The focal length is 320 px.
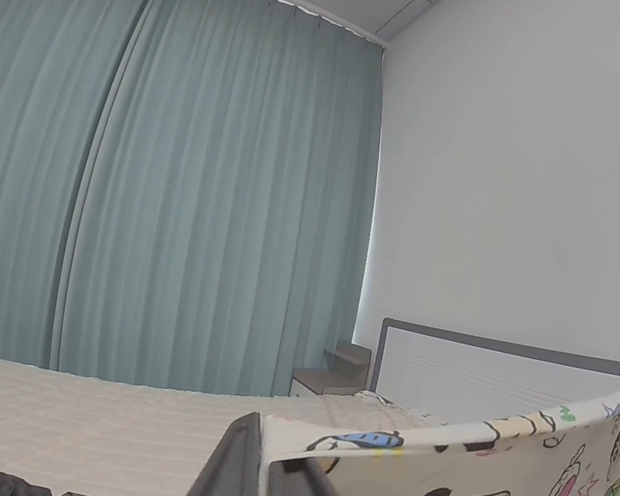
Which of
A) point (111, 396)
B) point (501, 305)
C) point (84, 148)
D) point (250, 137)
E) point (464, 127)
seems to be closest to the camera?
point (111, 396)

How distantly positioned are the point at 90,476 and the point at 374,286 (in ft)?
5.68

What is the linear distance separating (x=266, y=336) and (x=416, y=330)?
823 millimetres

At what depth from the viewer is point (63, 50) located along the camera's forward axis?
51.02 inches

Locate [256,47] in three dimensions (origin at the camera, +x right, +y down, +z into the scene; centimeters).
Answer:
(-30.8, -129.1, 185.1)

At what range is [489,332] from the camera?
4.011 feet

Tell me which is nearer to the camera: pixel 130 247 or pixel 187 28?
pixel 130 247

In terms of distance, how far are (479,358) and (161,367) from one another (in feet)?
4.98

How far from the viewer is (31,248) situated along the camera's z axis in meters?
1.23

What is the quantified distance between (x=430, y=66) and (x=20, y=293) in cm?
268.1

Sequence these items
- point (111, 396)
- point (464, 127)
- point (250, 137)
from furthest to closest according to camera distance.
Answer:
point (250, 137) > point (464, 127) > point (111, 396)

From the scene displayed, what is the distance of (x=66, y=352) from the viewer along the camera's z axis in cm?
128.3

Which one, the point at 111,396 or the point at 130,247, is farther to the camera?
the point at 130,247

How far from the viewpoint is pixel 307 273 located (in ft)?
6.38

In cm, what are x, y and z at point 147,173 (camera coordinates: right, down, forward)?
(-84.0, -39.7, 152.4)

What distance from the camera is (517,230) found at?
47.76 inches

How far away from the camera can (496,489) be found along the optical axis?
0.320 feet

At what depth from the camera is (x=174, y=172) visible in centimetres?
159.1

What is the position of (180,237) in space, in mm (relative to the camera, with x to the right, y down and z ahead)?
(-676, -56, 1596)

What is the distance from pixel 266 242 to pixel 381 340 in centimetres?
85.9

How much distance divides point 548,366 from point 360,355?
107.4 cm

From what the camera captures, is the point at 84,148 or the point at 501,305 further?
the point at 84,148

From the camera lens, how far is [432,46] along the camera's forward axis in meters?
1.86
